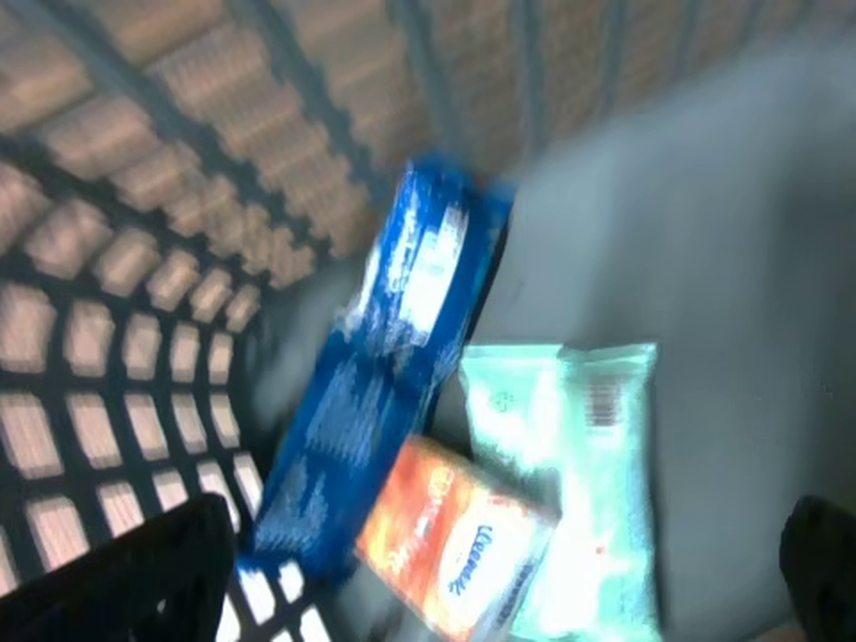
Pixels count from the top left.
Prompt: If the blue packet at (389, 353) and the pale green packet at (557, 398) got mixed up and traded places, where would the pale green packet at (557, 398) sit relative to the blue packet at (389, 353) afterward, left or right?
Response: left

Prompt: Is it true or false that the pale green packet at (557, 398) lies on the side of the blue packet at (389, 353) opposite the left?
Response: true

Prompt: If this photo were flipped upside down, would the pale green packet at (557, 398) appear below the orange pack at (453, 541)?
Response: yes

